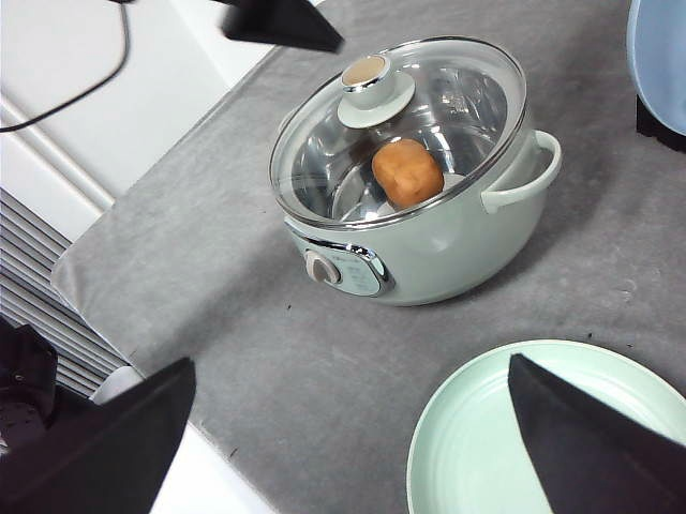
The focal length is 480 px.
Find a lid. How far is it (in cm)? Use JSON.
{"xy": [446, 93], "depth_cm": 49.2}
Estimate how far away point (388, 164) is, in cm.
46.8
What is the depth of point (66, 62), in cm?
124.0
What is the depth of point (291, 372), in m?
0.486
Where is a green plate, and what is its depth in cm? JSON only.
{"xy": [470, 466], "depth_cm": 36.1}
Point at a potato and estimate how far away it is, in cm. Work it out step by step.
Location: (405, 170)
Edges: (382, 187), (431, 156)
Span in pixels = sqrt((431 - 382)^2 + (187 - 156)^2) = 58 px
Real span ≈ 5.5 cm
Distance = focal length * real span / span in pixels = 480 * 5.5 / 58 = 45.5 cm
